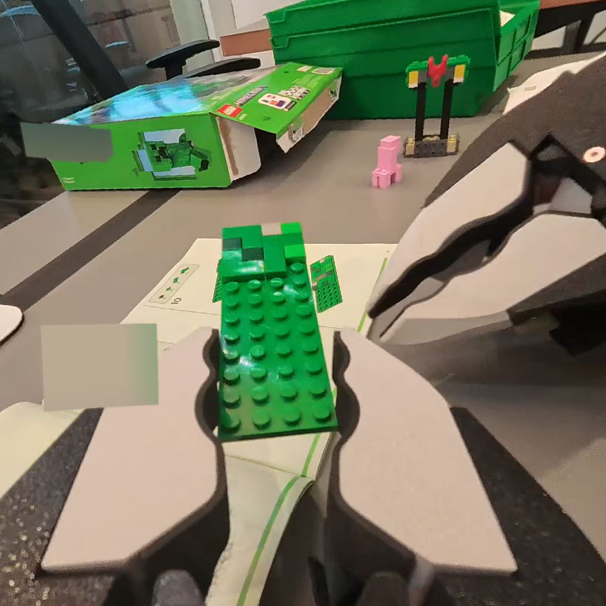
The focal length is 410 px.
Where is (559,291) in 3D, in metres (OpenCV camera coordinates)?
(0.093, -0.002, 0.158)

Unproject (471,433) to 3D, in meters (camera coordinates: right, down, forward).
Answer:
(0.036, 0.029, 0.085)

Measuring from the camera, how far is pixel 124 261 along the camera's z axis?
0.38 metres

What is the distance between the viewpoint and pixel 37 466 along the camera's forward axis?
7.0cm

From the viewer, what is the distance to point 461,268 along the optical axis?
22.6cm

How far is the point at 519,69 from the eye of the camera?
67.6 centimetres

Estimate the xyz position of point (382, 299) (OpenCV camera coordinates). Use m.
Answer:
(0.038, 0.001, 0.204)

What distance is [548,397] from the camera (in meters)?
0.20

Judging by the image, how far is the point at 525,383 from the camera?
20.6cm

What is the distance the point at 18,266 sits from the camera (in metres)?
0.40

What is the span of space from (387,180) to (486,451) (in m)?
0.37

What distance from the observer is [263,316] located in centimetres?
13.6

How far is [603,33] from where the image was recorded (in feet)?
9.88
